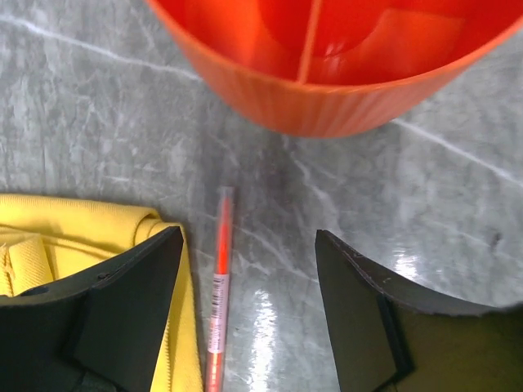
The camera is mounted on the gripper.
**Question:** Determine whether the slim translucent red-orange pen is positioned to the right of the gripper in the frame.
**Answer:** No

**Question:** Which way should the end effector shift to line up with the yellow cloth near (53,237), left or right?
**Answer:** Left

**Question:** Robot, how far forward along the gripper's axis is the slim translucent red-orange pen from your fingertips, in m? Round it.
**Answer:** Approximately 0.02 meters

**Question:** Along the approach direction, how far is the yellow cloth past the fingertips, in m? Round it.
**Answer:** Approximately 0.02 meters

